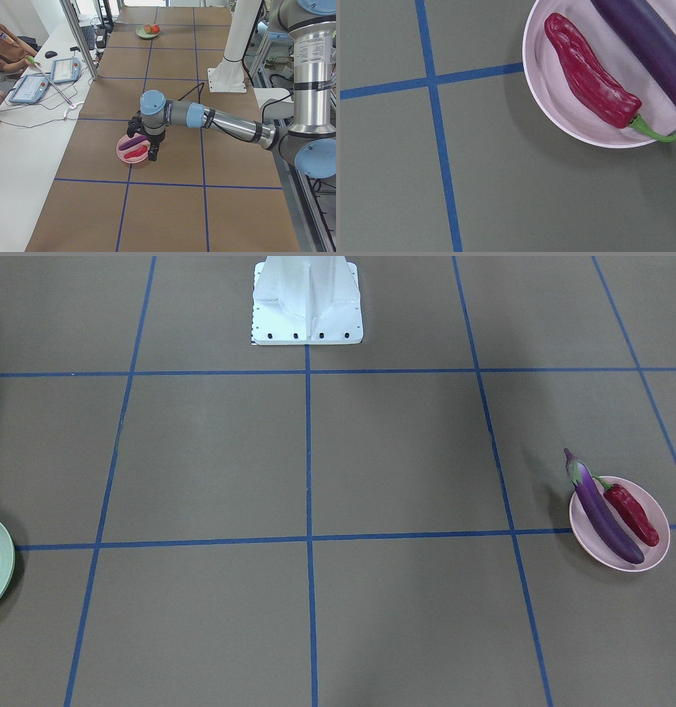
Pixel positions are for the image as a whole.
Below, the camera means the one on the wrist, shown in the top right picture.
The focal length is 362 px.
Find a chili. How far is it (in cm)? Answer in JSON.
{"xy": [589, 73], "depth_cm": 36.1}
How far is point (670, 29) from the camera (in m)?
0.354
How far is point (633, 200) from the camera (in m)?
0.402
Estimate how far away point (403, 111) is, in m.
0.402
